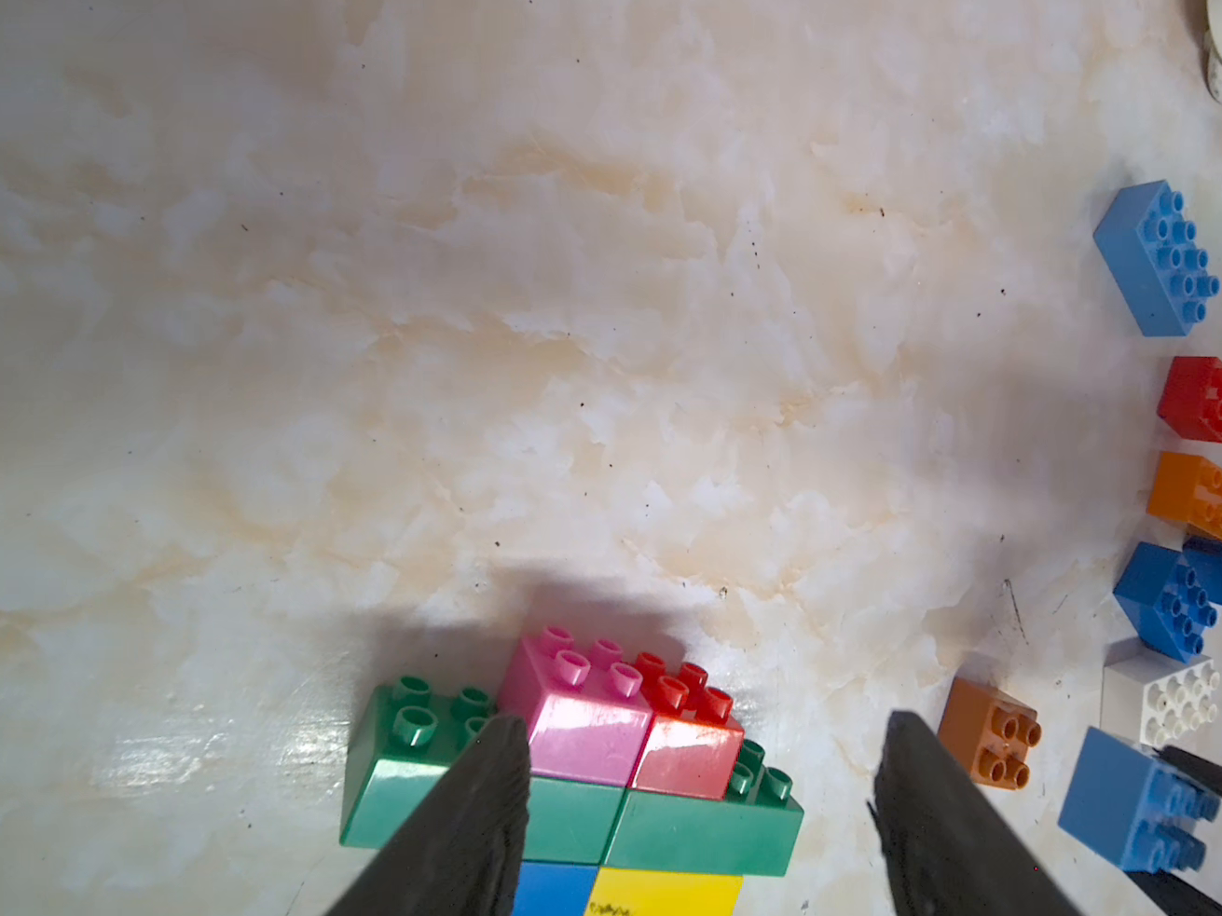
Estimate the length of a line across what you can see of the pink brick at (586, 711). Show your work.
Actual size ≈ 4.1 cm
Opposite edges: (502, 688), (648, 728)
Apparent size = √((648 − 502)² + (728 − 688)²) = 151 px
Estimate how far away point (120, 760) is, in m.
0.14
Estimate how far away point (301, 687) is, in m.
0.15
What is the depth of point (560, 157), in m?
0.17
